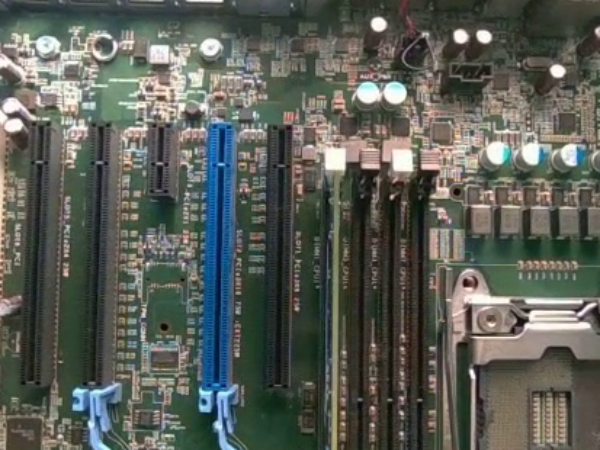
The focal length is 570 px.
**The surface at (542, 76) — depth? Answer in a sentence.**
The camera is 8.1 inches from the surface at (542, 76).

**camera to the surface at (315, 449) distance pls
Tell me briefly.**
Estimated at 7.7 inches.

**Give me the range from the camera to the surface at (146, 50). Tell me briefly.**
Roughly 8.2 inches.

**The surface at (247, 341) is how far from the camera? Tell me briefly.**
7.8 inches, roughly.

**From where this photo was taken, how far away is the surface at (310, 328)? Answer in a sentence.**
It's about 7.8 inches away.

